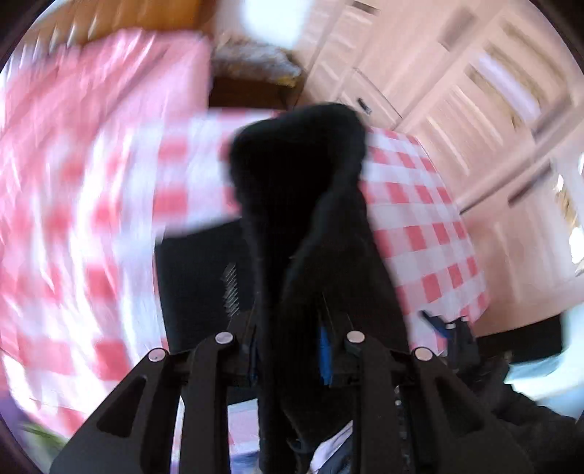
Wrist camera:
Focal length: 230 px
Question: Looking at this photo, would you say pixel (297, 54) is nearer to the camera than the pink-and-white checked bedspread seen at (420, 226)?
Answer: No.

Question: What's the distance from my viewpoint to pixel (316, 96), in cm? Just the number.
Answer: 106

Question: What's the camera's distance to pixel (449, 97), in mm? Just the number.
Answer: 458

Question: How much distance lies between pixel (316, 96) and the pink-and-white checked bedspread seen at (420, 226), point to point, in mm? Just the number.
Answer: 988

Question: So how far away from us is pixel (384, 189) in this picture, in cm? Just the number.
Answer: 45

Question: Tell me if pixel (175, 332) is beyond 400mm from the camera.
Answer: No.

